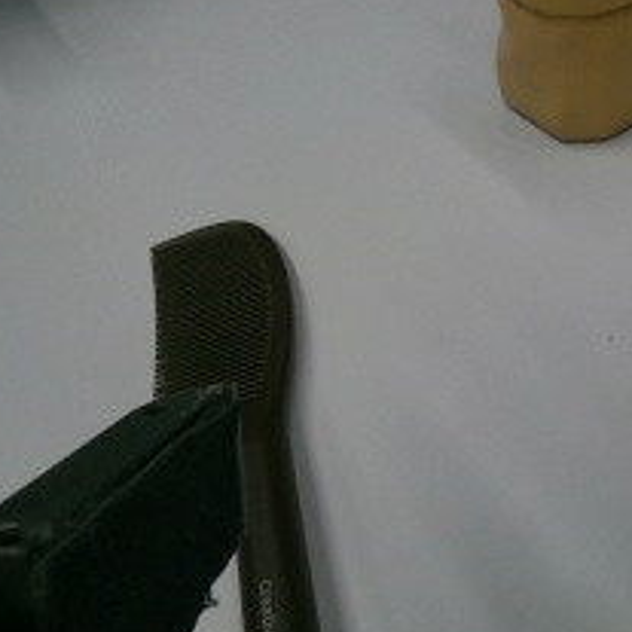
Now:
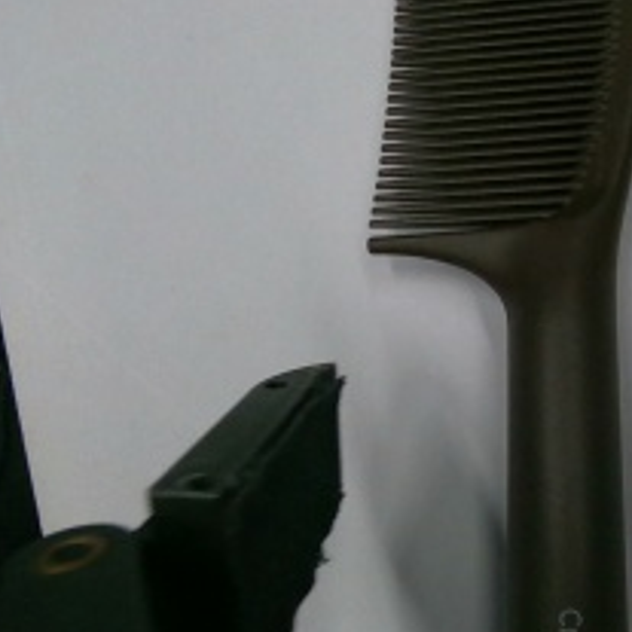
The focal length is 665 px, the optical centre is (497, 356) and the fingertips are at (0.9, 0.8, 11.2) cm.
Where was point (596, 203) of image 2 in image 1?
[270, 380]
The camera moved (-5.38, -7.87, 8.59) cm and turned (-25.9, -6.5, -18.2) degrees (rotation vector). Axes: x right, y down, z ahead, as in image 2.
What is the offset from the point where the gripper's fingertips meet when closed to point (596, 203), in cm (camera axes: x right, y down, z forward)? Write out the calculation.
Match in image 1: (270, 380)
Lens distortion: small
With the camera's turn undone = (270, 380) rotated by (25.9, 6.5, 18.2) degrees = (385, 2)
Disparity in x = 385 - 596 = -211 px
Pixels from centre = 385 - 497 = -112 px
Depth = (focal length * move right - pixels from centre * move ahead) / disparity = (665 * (-5.38) - (-112) * 8.59) / (-211) = (-3577.7 - (-962.08)) / (-211) = -2615.62 / (-211) = 12.4 cm
Right of the camera = (x - centre x) * depth / focal length = (596 - 497) * 12.4 / 665 = 1.8 cm
Down from the camera = (y - centre y) * depth / focal length = (203 - 356) * 12.4 / 665 = -2.9 cm
Offset = (right, down, depth) - fingertips = (1.8, -2.9, 12.4) - (0.9, 0.8, 11.2) = (0.9, -3.7, 1.2) cm
Between the fingers? no
